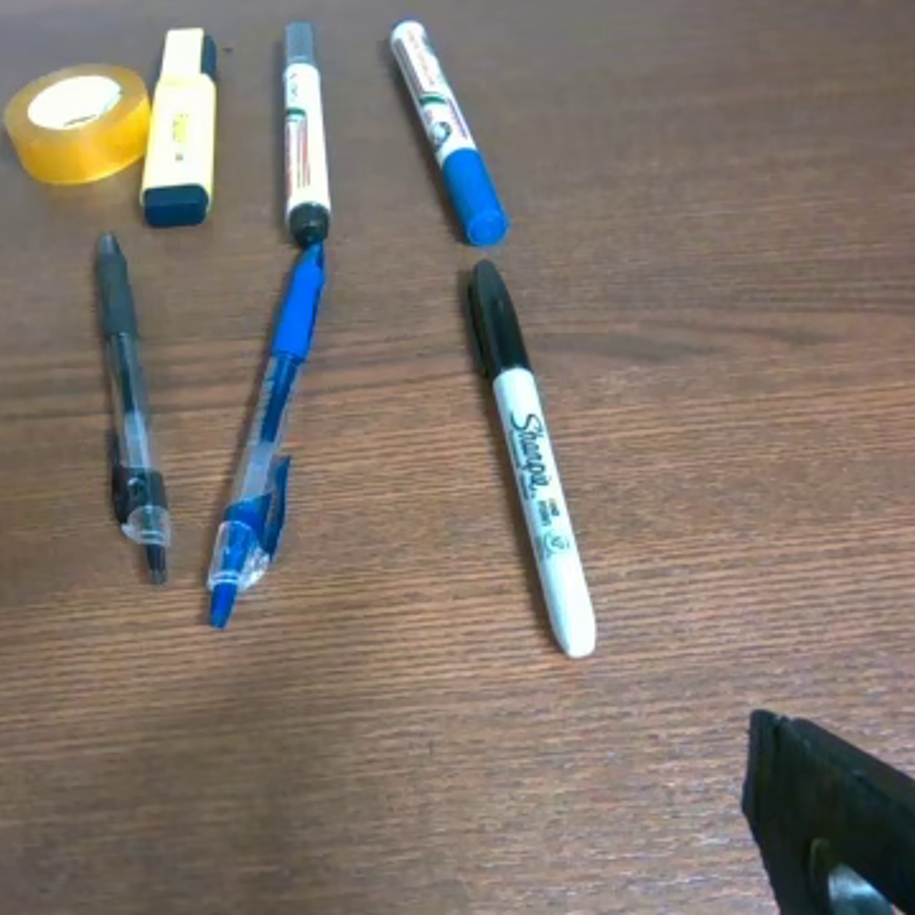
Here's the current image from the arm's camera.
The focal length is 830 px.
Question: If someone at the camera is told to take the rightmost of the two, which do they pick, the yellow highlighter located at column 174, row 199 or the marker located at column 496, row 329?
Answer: the marker

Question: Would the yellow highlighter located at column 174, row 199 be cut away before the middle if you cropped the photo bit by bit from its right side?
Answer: no

